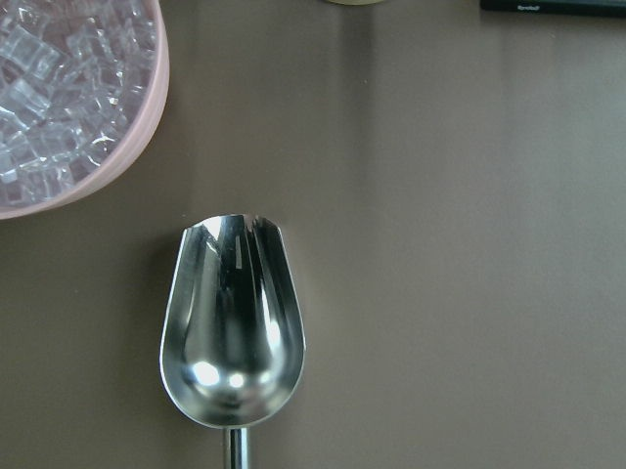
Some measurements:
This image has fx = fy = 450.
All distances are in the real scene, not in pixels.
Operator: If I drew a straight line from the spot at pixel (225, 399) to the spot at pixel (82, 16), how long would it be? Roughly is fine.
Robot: about 28 cm
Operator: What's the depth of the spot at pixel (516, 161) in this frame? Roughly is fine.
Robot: about 35 cm
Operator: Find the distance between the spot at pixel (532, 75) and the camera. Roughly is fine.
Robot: about 35 cm
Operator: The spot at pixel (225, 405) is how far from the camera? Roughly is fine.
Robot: about 31 cm
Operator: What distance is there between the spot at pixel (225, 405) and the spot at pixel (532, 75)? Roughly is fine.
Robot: about 33 cm
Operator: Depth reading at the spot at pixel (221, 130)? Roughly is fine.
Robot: about 35 cm
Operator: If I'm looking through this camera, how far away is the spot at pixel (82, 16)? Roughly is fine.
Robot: about 31 cm
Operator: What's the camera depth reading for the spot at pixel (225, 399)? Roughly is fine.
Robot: about 31 cm
